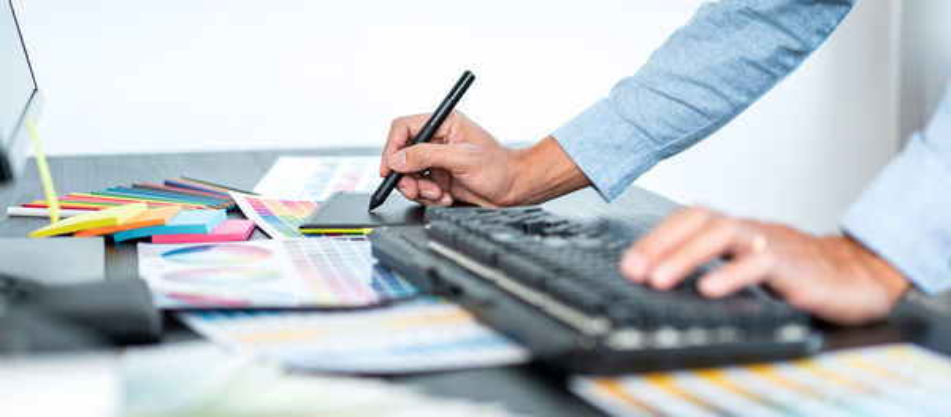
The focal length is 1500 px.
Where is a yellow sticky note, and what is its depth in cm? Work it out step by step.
Pixel: (92, 221)
Edges: (30, 235), (146, 206)
Size in the image = √((146 − 30)² + (235 − 206)²) = 120 px
Physical size ≈ 10.2 cm
Distance = focal length × physical size / size in the image = 1500 × 10.2 / 120 = 127.5 cm
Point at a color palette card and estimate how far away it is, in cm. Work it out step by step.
Pixel: (363, 338)
Edges: (179, 316), (528, 354)
Size in the image = √((528 − 179)² + (354 − 316)²) = 351 px
Physical size ≈ 22.3 cm
Distance = focal length × physical size / size in the image = 1500 × 22.3 / 351 = 95.3 cm
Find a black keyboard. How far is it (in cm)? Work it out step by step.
Pixel: (582, 294)
Edges: (370, 237), (813, 351)
Size in the image = √((813 − 370)² + (351 − 237)²) = 457 px
Physical size ≈ 28.7 cm
Distance = focal length × physical size / size in the image = 1500 × 28.7 / 457 = 94.2 cm
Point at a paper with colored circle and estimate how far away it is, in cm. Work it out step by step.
Pixel: (268, 275)
Edges: (141, 271), (414, 287)
Size in the image = √((414 − 141)² + (287 − 271)²) = 273 px
Physical size ≈ 20.5 cm
Distance = focal length × physical size / size in the image = 1500 × 20.5 / 273 = 112.6 cm
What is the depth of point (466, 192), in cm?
152.1
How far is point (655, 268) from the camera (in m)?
0.962
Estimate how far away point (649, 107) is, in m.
1.550
